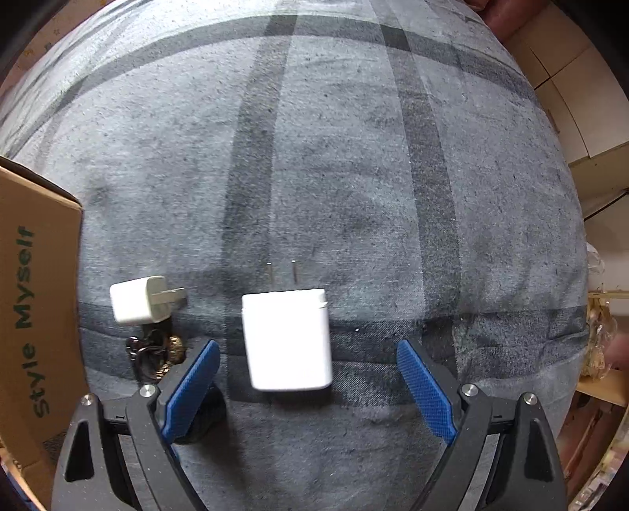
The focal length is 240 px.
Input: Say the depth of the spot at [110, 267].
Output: 0.128 m, roughly.
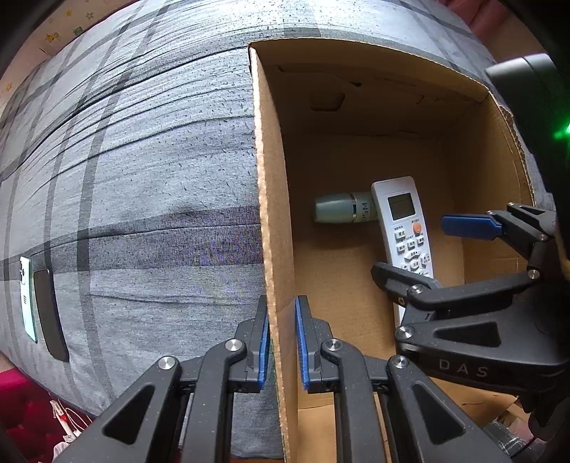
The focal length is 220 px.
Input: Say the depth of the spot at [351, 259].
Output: 0.190 m, roughly.
